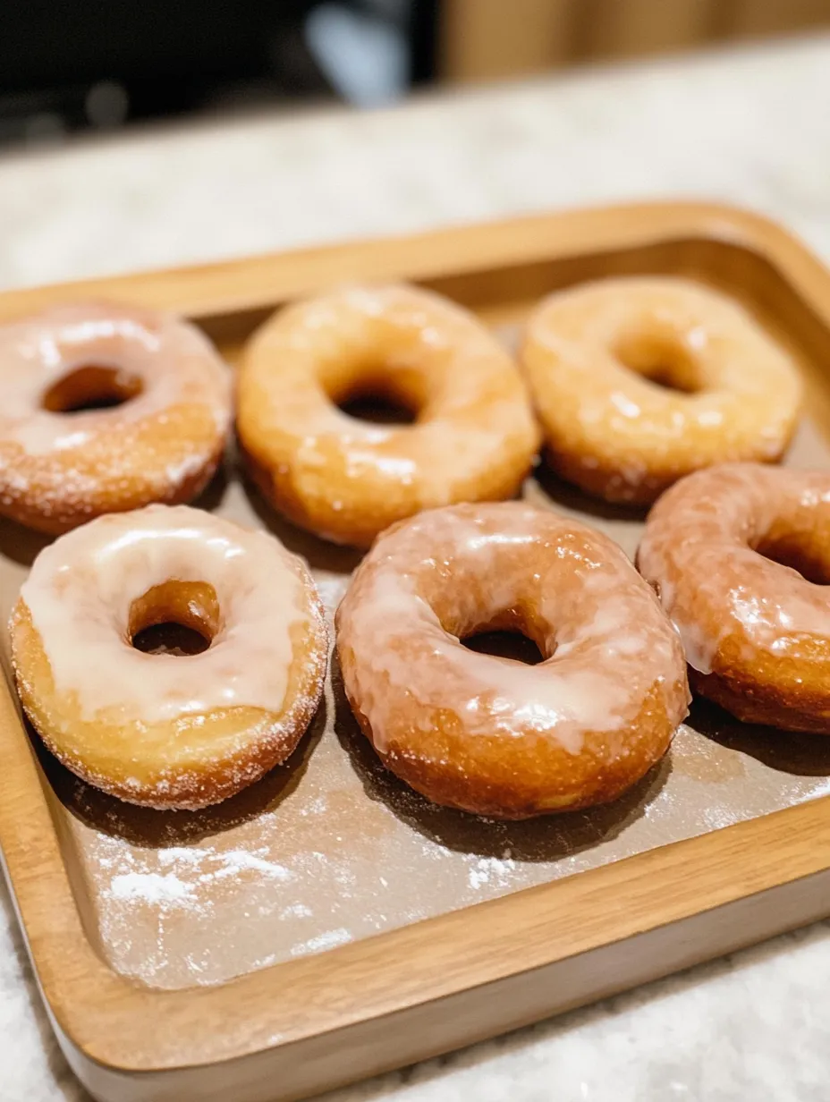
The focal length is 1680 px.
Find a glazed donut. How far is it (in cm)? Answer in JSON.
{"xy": [495, 697], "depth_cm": 40.7}
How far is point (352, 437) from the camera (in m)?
0.476
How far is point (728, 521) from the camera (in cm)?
45.8
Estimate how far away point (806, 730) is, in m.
0.439
